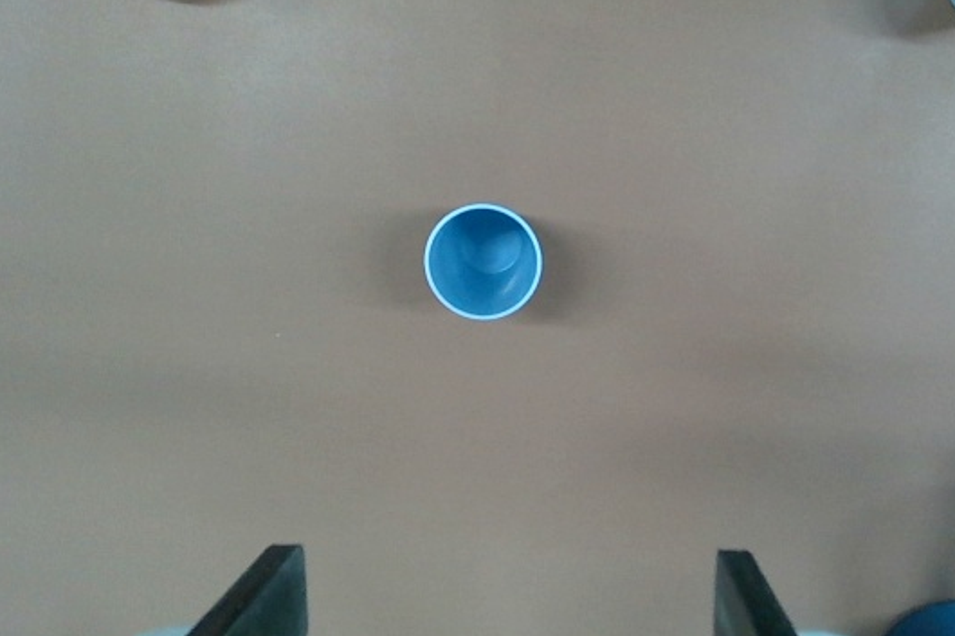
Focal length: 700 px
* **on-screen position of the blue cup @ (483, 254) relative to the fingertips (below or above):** above
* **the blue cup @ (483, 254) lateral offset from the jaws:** 5.0 centimetres left
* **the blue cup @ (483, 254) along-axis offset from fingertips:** 42.0 centimetres
